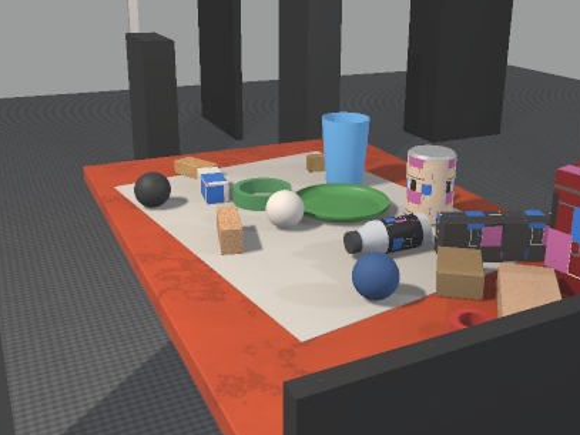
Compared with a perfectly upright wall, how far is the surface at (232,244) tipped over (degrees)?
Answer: Around 0°
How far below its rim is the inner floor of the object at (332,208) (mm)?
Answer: Around 14 mm
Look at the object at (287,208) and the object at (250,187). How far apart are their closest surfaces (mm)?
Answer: Around 42 mm
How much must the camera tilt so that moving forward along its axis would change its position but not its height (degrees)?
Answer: Around 22°
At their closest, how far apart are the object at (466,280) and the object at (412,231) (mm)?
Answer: Around 48 mm
